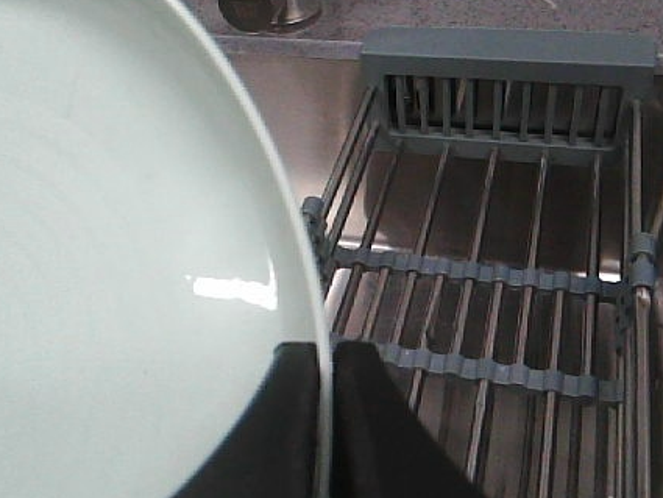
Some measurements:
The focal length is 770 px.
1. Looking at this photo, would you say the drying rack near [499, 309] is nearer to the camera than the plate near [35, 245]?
no
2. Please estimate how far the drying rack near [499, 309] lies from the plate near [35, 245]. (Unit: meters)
0.324 m
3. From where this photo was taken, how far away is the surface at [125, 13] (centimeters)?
16.0 cm
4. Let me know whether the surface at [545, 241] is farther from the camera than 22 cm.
yes
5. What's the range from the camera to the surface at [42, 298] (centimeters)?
16.6 cm
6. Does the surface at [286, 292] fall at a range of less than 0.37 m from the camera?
yes
